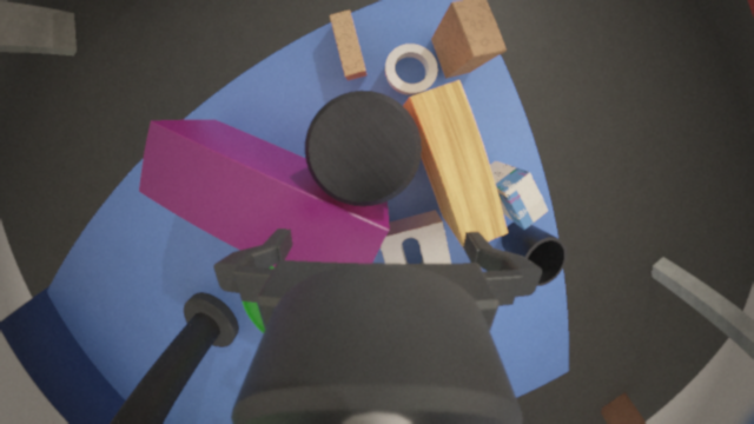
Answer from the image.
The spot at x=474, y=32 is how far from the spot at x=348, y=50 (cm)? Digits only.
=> 12
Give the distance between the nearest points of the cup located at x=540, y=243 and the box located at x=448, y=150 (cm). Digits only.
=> 4
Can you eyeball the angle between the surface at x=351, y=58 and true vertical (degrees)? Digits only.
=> 90
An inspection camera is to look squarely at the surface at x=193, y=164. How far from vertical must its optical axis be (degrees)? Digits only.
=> 0
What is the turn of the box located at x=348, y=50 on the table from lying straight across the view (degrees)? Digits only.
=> 76
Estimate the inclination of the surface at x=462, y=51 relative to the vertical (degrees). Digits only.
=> 0
